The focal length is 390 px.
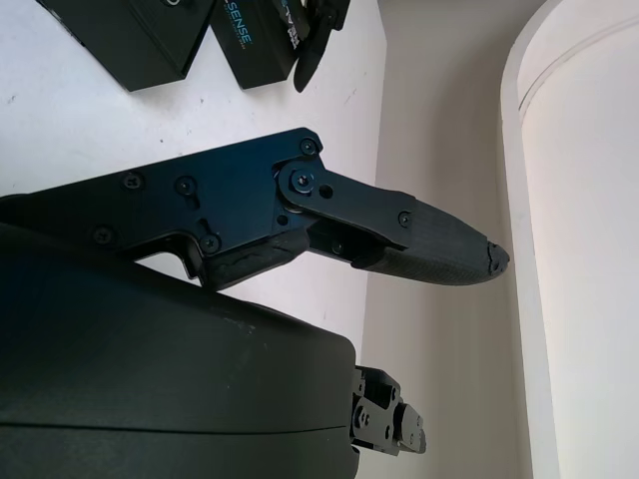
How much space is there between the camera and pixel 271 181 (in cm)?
8.7

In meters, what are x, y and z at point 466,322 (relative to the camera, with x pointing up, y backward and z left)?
(-0.125, -0.591, -0.210)

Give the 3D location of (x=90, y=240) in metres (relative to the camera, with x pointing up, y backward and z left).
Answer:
(0.000, -0.069, 0.042)

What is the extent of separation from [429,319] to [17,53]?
57.4cm

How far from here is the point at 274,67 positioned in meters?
0.312

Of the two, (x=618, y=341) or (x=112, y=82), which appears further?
(x=618, y=341)

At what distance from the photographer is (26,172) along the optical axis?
17.0 cm

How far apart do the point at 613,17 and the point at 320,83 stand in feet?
2.233

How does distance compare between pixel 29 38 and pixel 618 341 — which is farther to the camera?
pixel 618 341

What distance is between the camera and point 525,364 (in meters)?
0.467

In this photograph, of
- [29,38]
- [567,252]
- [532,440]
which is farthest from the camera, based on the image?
[567,252]

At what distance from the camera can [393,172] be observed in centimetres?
83.6

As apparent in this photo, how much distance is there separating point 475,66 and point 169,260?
86.0cm

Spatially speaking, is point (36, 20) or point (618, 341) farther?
point (618, 341)

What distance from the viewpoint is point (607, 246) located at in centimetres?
63.2

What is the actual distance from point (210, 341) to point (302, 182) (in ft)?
0.135

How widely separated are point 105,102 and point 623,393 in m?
0.692

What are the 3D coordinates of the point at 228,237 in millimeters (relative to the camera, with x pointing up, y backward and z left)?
(1, -80, 20)

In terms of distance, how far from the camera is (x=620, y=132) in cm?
71.2

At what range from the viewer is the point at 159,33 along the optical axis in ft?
0.614

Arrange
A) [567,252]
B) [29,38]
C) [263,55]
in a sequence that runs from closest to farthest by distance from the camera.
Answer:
[29,38] < [263,55] < [567,252]

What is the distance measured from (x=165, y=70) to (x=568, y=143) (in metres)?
0.776

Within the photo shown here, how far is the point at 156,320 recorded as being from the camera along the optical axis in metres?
0.058
